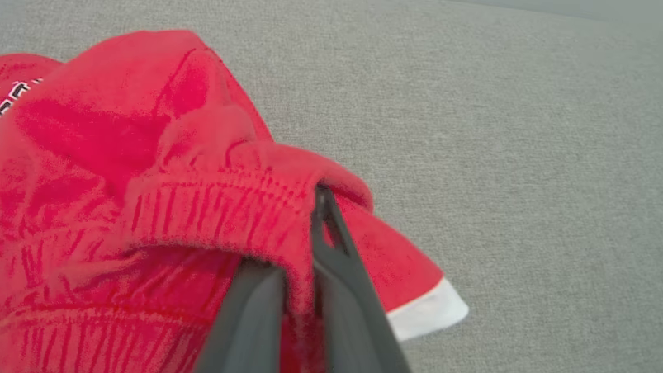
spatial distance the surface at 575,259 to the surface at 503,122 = 105 mm
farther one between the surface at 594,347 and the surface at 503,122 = the surface at 503,122
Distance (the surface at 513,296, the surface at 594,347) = 58 mm
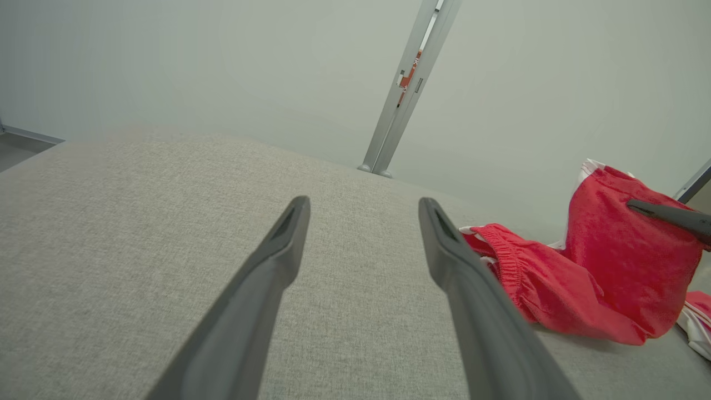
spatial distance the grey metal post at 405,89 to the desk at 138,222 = 607 mm
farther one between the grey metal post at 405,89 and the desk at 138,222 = the grey metal post
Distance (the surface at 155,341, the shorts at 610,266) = 439 mm
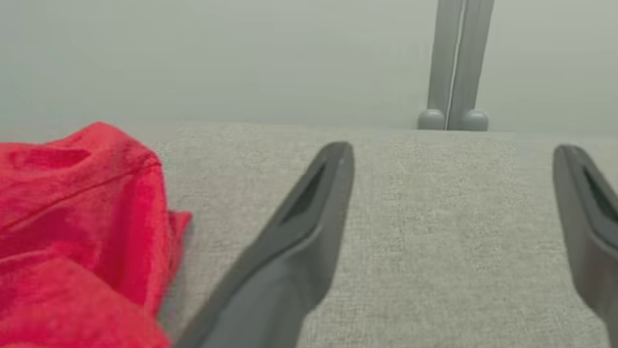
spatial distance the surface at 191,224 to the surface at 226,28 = 431 mm
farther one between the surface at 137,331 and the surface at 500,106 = the surface at 500,106
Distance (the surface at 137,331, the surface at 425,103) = 580 mm
